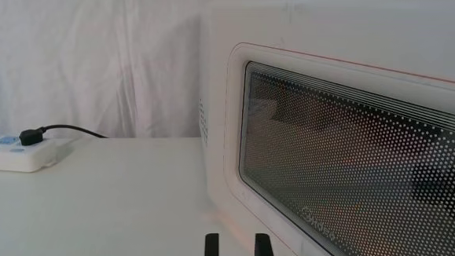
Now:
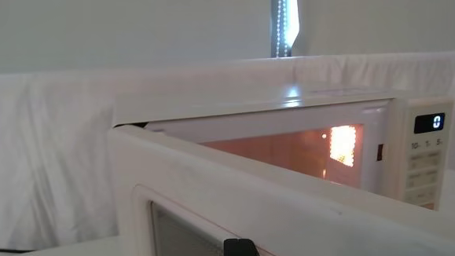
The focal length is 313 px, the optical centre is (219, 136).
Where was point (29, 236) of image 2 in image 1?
[113, 129]
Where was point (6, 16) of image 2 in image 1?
out of view
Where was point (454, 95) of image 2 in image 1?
out of view
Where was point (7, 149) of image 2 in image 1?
[102, 45]
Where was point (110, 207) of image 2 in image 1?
[183, 114]
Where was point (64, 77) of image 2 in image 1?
out of view
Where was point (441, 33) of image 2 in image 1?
out of view
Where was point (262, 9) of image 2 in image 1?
out of view
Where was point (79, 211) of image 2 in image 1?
[156, 113]
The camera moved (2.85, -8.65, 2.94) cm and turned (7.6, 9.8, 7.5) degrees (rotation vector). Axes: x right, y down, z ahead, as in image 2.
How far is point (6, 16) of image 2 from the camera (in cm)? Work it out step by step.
In image 1: out of view, so can't triangulate
Depth: about 71.2 cm
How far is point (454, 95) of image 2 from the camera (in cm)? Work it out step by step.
In image 1: out of view, so can't triangulate
Depth: about 86.9 cm
